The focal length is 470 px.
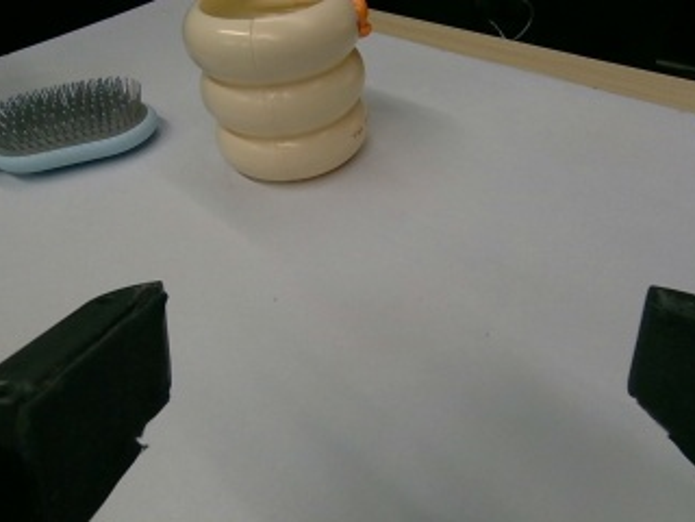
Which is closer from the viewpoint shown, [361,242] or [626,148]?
[361,242]

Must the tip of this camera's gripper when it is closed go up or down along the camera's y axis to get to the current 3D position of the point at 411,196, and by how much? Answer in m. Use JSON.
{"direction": "up", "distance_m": 0.045}

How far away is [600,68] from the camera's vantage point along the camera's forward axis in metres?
0.419

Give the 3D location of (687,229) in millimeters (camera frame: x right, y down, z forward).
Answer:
(178, -17, 244)

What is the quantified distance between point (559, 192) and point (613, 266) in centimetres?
6.1

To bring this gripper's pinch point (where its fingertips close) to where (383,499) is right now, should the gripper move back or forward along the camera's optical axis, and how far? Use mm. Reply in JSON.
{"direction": "forward", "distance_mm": 56}

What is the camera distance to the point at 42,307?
0.253 m

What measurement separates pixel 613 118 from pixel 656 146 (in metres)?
0.039

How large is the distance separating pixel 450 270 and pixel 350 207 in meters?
0.076

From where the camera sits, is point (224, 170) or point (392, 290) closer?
point (392, 290)

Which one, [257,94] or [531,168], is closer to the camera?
[257,94]

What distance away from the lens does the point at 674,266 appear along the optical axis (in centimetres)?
22.7

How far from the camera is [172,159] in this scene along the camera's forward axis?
0.342 m

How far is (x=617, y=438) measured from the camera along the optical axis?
17.4 cm

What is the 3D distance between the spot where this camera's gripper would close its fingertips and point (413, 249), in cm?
14.5

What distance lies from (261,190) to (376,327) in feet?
0.435

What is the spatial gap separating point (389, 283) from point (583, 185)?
0.136m

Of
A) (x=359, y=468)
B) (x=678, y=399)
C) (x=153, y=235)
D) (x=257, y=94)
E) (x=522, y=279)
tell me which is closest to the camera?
(x=678, y=399)

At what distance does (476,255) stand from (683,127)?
187 millimetres

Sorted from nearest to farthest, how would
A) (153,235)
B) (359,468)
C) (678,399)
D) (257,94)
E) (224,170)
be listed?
(678,399)
(359,468)
(257,94)
(153,235)
(224,170)

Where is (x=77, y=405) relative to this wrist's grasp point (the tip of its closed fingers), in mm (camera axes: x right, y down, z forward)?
(-45, 13, -50)

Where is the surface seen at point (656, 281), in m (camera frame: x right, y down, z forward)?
(0.147, 0.010, 0.222)

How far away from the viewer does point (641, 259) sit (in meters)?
0.232

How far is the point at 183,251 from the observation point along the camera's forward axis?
272 millimetres

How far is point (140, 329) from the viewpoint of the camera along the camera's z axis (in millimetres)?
76

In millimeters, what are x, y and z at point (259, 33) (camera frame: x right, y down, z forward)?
(-44, -115, 239)

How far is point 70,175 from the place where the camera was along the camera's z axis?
34.2cm
